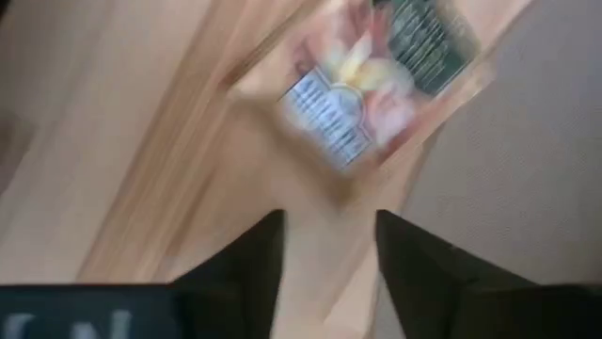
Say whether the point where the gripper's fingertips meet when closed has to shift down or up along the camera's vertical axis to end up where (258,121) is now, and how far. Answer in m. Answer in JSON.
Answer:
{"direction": "up", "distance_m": 0.034}

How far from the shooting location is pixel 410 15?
0.098 metres

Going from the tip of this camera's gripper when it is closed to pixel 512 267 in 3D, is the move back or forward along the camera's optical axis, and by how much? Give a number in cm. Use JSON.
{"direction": "forward", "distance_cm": 3.7}

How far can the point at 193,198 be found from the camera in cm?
9.3

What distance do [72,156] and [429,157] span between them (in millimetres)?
114

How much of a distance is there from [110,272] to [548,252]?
0.623 feet

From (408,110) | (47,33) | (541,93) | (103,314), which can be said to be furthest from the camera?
(541,93)

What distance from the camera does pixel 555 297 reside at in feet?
0.129

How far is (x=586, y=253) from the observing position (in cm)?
16.2

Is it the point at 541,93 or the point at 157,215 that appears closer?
the point at 157,215

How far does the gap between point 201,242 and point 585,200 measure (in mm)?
183

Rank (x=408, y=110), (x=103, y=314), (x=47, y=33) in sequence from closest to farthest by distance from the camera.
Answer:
(x=103, y=314)
(x=47, y=33)
(x=408, y=110)

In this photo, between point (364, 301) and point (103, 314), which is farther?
point (364, 301)

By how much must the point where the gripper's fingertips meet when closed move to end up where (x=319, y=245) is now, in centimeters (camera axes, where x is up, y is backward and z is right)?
(-0.7, -0.1, -0.4)

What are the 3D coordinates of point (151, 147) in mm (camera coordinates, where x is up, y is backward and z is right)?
(7, -86, -43)

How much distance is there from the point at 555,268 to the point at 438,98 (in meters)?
0.123

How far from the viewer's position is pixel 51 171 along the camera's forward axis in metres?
0.080

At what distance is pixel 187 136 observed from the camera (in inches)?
3.47

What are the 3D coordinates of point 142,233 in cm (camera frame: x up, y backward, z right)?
(-1.8, -9.1, -4.8)

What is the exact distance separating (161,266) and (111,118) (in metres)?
0.047

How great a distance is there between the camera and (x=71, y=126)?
0.259 feet

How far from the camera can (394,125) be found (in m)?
0.104

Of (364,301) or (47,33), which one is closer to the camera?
(47,33)

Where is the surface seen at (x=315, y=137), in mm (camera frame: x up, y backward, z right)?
(11, -98, 4)

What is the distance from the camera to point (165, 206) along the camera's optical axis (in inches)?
3.59

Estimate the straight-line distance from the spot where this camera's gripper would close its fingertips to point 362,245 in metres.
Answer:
0.017

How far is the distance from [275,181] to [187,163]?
27mm
